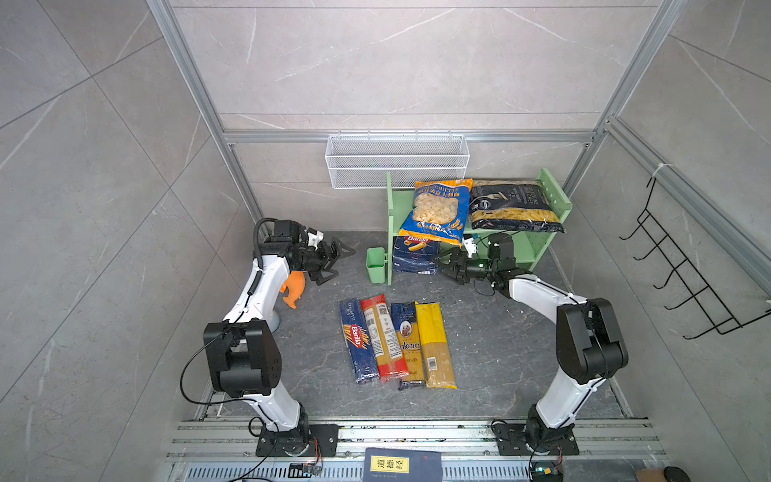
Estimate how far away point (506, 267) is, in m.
0.759
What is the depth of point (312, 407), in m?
0.805
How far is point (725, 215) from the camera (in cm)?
59.7
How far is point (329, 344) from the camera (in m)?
0.923
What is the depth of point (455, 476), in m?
0.706
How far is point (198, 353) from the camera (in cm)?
41.8
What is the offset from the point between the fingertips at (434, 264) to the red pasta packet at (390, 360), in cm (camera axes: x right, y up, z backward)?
-13.3, -27.8, 2.8
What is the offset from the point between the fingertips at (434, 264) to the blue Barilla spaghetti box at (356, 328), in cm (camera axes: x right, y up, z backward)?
-23.8, -19.9, -2.7
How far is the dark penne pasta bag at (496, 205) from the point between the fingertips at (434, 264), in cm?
24.5
